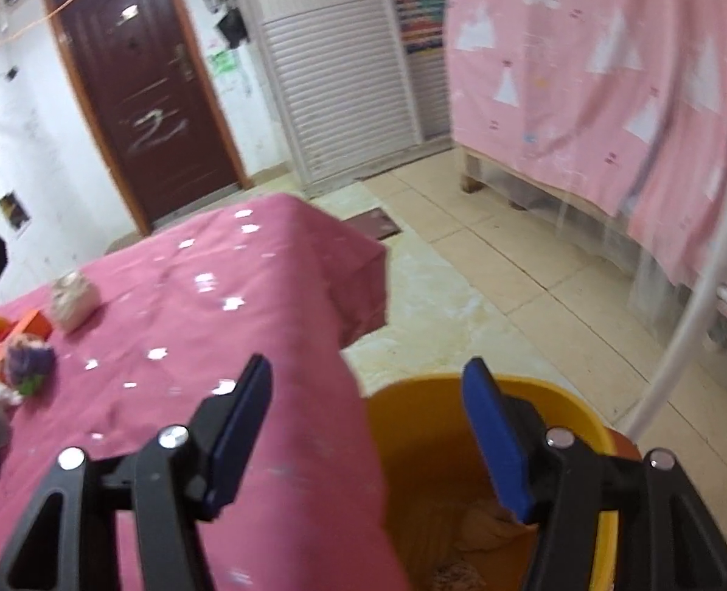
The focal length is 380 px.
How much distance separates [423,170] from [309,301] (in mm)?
1938

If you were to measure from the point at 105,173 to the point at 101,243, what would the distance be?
50.3 cm

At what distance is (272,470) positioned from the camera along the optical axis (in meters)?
0.15

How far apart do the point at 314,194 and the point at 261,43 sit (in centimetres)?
90.6

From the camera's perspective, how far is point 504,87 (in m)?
1.16

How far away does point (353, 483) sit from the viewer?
0.18m

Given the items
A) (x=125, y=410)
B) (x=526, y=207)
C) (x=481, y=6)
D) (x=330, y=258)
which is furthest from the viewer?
(x=526, y=207)

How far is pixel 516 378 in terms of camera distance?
10.56 inches

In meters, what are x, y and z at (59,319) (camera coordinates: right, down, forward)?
(-0.271, 0.026, 0.253)

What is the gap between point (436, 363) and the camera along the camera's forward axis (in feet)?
3.54

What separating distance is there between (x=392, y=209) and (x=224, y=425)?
1768 millimetres

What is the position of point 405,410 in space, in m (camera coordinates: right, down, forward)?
(0.035, 0.097, 0.303)

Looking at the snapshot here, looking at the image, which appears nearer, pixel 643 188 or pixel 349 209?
pixel 643 188

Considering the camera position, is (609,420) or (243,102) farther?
(243,102)

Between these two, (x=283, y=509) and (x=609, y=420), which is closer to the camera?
(x=283, y=509)

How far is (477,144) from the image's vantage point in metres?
1.44

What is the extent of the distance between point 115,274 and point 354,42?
185.9 cm

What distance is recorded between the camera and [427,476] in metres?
0.37

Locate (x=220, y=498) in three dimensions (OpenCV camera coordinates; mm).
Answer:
(-31, 45, 69)

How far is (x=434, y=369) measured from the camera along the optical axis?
106.5 cm

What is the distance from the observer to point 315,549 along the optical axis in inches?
4.91

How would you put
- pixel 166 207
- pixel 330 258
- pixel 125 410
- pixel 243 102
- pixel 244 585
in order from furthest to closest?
pixel 166 207 → pixel 243 102 → pixel 330 258 → pixel 125 410 → pixel 244 585

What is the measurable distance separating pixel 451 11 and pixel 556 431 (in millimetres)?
1686
